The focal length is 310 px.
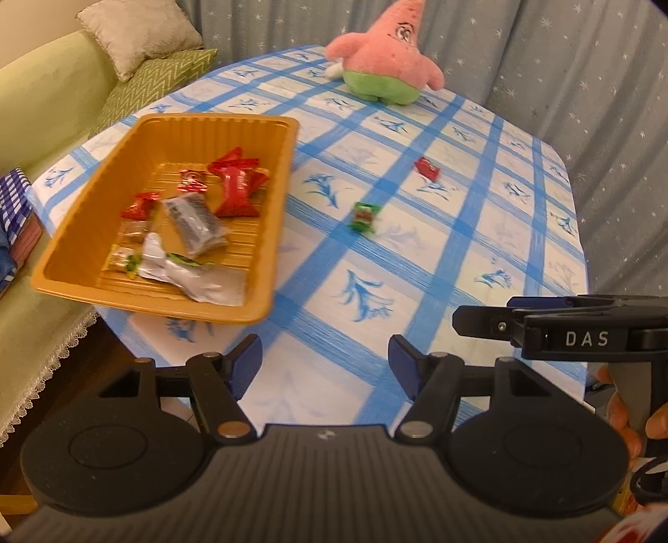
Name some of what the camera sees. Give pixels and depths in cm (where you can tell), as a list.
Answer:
- orange tray (275, 225): 23.9 cm
- green sofa (45, 109)
- pink star plush (382, 62): 46.3 cm
- green-wrapped candy (364, 215): 33.6 cm
- red-wrapped candy (426, 168): 41.8 cm
- starred grey curtain (542, 62): 54.7 cm

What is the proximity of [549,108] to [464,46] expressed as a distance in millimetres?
291

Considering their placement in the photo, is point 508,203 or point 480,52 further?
point 480,52

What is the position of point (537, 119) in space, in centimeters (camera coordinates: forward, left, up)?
(65.9, -59.7, 40.9)

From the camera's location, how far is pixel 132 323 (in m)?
0.237

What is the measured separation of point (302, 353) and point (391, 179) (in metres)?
0.269

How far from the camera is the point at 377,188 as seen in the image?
0.390 metres

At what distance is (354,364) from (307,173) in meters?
0.248

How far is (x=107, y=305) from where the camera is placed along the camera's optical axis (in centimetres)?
17.7

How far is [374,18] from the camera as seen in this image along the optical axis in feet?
2.245

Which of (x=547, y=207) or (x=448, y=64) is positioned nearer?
(x=547, y=207)

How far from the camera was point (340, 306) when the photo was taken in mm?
279

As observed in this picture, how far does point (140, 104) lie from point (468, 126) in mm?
970

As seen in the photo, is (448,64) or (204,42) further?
(204,42)

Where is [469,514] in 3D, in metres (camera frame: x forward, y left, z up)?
(0.035, -0.024, -0.041)

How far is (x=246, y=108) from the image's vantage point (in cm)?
47.9

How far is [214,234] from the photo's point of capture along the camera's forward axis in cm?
28.1

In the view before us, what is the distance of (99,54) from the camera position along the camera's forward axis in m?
0.752
